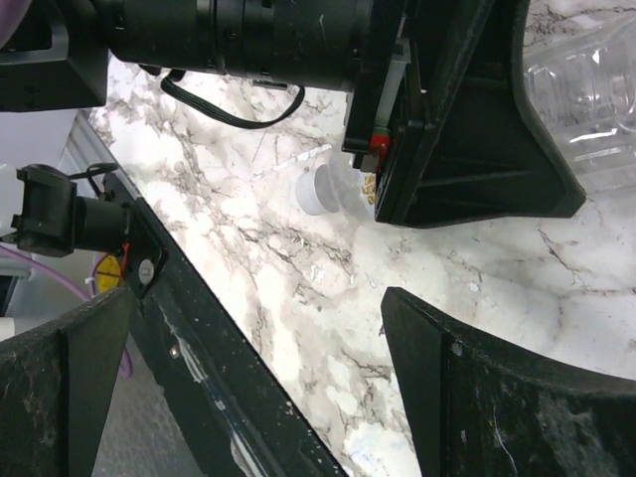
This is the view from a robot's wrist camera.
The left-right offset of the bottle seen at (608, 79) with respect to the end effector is 17.6 cm to the right.
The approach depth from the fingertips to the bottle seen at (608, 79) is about 11.5 cm.
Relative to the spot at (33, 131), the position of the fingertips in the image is lower.
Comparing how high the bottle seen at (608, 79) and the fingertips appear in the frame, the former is higher.
